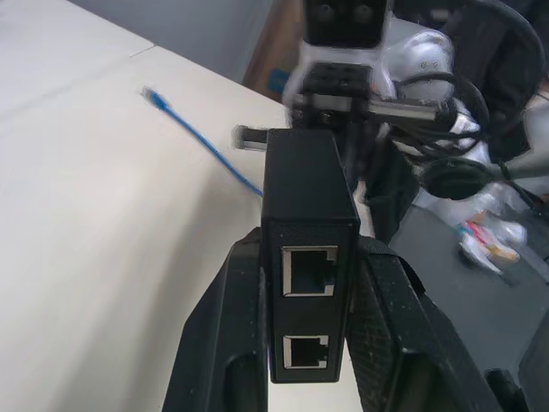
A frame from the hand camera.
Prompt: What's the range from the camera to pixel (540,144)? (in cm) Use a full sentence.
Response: From the lens, pixel (540,144) is about 29.3 cm away.

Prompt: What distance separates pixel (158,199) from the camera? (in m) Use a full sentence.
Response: The estimated depth of pixel (158,199) from the camera is 0.305 m.

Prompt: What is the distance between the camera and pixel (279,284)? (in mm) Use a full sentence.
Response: The z-distance from the camera to pixel (279,284) is 80 mm.

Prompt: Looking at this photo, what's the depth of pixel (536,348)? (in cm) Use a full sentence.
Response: Pixel (536,348) lies at roughly 34.0 cm from the camera.

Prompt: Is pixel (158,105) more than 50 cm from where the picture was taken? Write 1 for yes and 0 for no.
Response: 0

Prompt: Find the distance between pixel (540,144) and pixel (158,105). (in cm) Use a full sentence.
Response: From pixel (540,144) to pixel (158,105) it is 38.8 cm.

